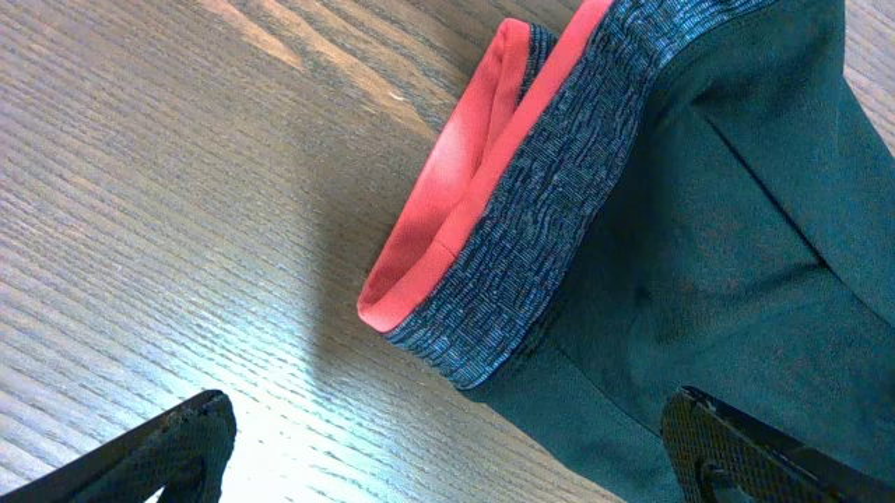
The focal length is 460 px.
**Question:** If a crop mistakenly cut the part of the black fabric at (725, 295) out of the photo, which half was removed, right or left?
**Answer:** Right

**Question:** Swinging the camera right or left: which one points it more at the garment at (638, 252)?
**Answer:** Right

